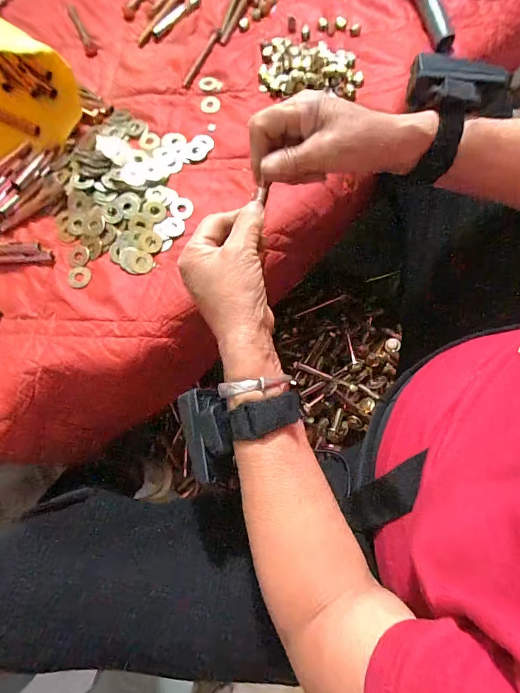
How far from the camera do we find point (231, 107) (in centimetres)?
45.5

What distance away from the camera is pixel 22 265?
1.312 feet

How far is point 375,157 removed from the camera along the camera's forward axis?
0.985 feet

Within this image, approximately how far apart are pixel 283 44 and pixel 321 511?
53.9cm

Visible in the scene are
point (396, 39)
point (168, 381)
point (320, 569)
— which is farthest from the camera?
point (396, 39)

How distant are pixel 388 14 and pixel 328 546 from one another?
2.082ft

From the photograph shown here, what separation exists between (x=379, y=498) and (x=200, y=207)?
1.127 ft

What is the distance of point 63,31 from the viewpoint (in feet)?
1.63

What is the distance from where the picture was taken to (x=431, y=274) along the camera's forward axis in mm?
560

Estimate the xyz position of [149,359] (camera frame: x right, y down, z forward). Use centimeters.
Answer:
(-11.1, 1.3, 37.4)

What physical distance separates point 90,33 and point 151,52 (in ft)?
0.28

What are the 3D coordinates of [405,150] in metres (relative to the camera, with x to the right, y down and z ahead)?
(0.118, -0.159, 0.299)

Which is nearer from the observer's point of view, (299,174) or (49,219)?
(299,174)

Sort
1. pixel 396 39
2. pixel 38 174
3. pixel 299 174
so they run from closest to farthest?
pixel 299 174
pixel 38 174
pixel 396 39

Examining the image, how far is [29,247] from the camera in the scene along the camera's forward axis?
0.39 m

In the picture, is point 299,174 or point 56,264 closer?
point 299,174

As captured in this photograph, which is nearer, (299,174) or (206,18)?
(299,174)

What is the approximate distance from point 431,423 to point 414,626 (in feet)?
0.48

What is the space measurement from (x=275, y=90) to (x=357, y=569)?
51.2 cm

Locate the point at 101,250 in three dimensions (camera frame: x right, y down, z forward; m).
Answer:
(-0.169, -0.103, 0.398)

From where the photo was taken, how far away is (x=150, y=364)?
1.231ft

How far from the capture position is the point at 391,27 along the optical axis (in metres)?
0.49

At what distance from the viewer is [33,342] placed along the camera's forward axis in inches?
14.60
